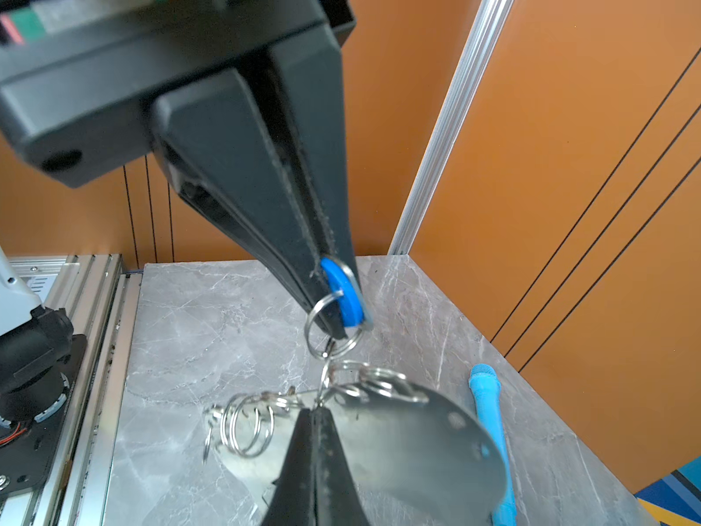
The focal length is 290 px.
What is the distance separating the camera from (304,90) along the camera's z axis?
69 millimetres

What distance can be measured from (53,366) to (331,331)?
1.403 feet

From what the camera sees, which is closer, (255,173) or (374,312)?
(255,173)

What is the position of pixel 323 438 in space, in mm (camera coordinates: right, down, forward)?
(-8, 43, 78)

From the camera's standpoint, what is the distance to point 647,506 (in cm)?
50.3

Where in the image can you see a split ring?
[331,328]

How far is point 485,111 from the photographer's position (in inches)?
27.16

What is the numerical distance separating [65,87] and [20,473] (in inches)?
17.95

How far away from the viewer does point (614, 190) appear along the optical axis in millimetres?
513

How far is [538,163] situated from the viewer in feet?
1.978

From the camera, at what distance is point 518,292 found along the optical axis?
64.7 centimetres

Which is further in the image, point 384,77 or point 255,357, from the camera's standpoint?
point 384,77

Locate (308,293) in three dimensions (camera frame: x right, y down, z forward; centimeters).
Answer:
(-1.3, 0.8, 8.7)

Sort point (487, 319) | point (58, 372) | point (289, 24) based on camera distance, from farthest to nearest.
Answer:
1. point (487, 319)
2. point (58, 372)
3. point (289, 24)

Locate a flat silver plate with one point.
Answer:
[427,442]

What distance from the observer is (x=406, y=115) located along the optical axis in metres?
0.701

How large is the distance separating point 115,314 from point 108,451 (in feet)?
0.772

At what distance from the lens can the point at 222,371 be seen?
450 millimetres

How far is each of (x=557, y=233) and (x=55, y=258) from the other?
37.68 inches
